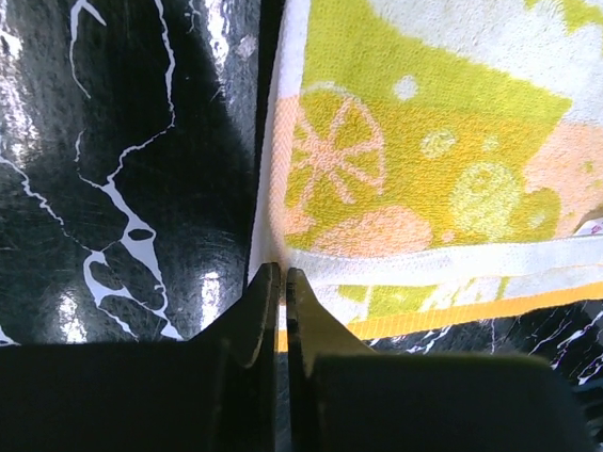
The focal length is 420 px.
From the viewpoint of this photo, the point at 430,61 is 5.2 inches away.
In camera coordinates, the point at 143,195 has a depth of 4.9 inches.
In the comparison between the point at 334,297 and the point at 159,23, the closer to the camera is the point at 159,23.
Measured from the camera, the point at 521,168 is 6.6 inches away.
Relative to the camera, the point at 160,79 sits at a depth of 4.2 inches.
